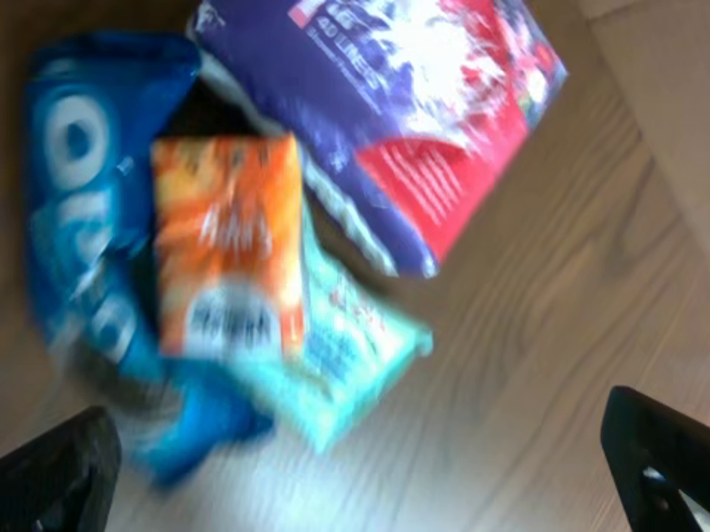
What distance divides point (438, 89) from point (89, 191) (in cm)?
13.4

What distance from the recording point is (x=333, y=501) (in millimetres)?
261

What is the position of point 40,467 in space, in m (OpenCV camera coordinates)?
(-0.048, 0.031, 0.072)

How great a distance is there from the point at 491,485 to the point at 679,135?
272 millimetres

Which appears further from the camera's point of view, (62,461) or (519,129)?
(519,129)

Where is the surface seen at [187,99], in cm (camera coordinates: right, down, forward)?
(-7.2, -7.1, 20.3)

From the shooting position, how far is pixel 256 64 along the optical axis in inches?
6.65

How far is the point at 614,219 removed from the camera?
350 millimetres

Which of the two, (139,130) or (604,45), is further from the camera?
(604,45)

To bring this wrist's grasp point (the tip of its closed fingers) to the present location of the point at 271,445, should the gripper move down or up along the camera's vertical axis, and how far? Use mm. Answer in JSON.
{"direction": "down", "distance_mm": 56}

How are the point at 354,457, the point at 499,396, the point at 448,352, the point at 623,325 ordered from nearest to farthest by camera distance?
the point at 354,457 → the point at 448,352 → the point at 499,396 → the point at 623,325

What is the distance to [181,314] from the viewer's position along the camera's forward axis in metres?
0.165

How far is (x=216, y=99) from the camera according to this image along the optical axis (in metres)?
0.209

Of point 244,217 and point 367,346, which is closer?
point 244,217

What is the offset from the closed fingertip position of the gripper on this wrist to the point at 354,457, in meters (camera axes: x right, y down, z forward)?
(0.001, 0.071, 0.170)

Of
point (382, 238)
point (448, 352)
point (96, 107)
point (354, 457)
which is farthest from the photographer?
point (448, 352)

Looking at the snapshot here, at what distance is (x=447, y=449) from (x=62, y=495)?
0.254 m

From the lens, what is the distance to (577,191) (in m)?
0.328

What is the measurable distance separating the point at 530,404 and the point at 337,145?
0.238 metres

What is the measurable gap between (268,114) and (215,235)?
0.167 ft

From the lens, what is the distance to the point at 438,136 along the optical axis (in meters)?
0.196

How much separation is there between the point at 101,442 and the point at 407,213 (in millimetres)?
139

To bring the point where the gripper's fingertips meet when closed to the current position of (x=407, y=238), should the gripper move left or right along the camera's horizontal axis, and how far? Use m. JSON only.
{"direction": "right", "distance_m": 0.024}

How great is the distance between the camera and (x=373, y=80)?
18.1cm

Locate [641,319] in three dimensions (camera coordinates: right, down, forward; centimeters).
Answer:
(22.5, 4.2, 37.9)

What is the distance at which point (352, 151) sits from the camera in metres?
0.185

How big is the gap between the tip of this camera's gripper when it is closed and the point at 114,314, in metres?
0.103
